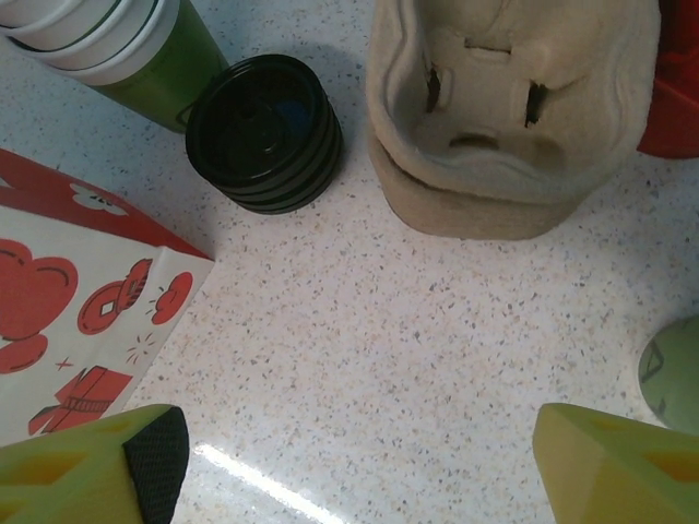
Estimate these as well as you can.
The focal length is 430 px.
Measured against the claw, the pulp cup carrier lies right.
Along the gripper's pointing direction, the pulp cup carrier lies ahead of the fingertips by 0.141 metres.
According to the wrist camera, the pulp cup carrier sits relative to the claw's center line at 0.045 metres up.
